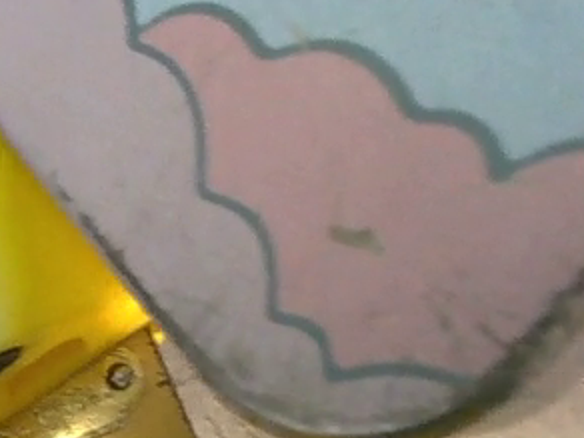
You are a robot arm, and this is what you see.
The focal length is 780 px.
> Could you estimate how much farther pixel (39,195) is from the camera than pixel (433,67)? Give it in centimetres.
3.0 centimetres
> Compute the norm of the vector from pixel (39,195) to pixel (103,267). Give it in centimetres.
1.0 centimetres
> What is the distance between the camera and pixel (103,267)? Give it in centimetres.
7.7 centimetres
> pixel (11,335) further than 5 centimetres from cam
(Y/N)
Y
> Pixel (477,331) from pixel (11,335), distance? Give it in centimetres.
4.4 centimetres
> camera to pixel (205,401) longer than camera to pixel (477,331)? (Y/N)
Y
